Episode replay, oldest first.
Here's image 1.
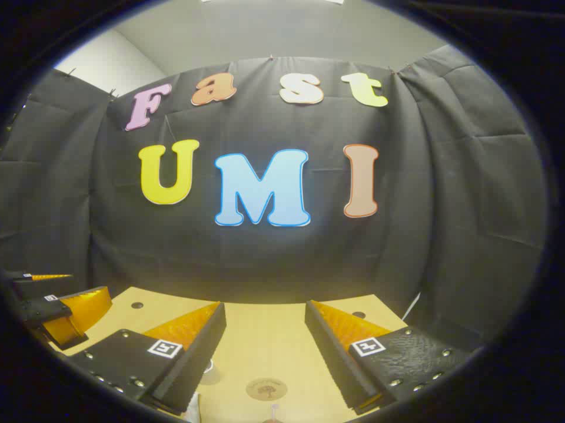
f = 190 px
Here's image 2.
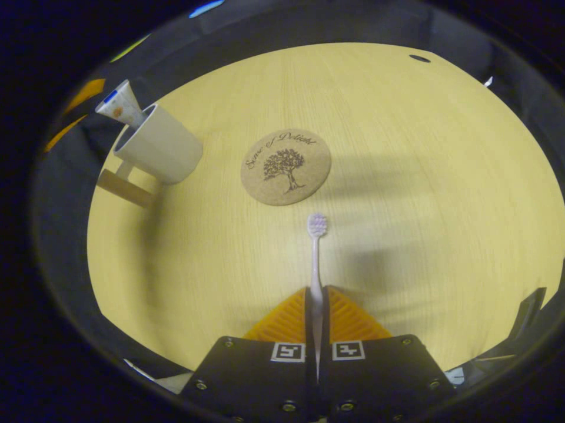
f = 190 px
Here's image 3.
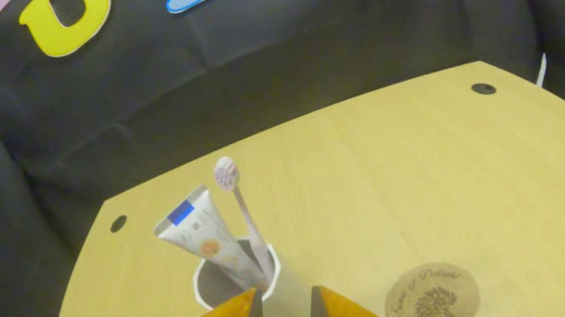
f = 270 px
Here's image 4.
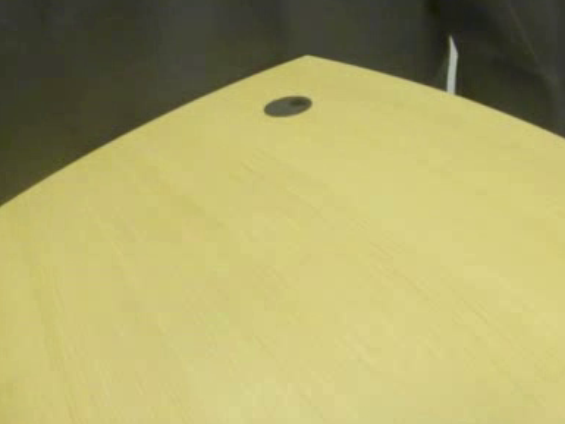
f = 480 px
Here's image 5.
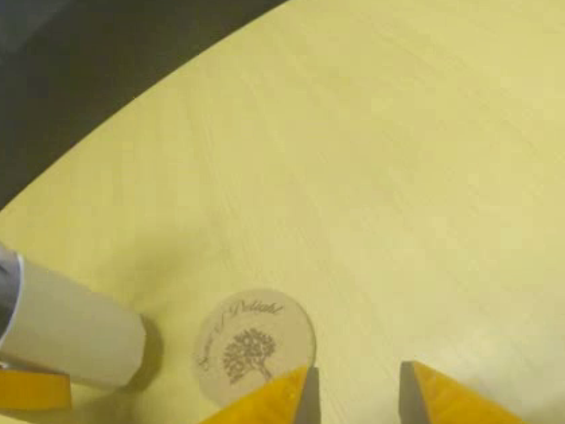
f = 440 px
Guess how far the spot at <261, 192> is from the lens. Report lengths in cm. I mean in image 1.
Approximately 66.7 centimeters.

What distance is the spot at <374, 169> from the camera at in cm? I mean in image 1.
The camera is 69.0 centimeters from the spot at <374, 169>.

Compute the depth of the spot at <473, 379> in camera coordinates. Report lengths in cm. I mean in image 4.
I'd say 22.8 centimeters.

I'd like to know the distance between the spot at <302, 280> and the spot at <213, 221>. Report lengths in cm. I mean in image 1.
About 44.5 centimeters, straight-line.

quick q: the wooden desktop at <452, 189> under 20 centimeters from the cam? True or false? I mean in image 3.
False

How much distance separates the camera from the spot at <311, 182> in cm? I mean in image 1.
It's roughly 67.9 centimeters from the lens.

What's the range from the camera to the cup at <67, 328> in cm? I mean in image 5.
The camera is 22.9 centimeters from the cup at <67, 328>.

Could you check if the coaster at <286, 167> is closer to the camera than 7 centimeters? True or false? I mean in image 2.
False

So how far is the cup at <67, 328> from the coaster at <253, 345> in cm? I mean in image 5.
I get 11.9 centimeters.

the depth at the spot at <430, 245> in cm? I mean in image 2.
I'd say 12.3 centimeters.

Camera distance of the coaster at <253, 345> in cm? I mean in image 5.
It's roughly 27.0 centimeters from the lens.

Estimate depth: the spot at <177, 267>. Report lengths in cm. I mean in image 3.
It's 34.8 centimeters away.

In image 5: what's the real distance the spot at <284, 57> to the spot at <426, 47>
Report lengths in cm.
Around 17.8 centimeters.

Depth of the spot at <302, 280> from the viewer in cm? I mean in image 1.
71.3 centimeters.

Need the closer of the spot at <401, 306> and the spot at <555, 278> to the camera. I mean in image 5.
The spot at <555, 278> is the nearer one.

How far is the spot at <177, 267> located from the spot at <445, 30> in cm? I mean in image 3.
Roughly 80.6 centimeters in a straight line.

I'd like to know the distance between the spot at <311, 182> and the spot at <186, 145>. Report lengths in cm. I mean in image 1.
About 51.8 centimeters apart.

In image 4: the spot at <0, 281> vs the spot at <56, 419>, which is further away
That would be the spot at <0, 281>.

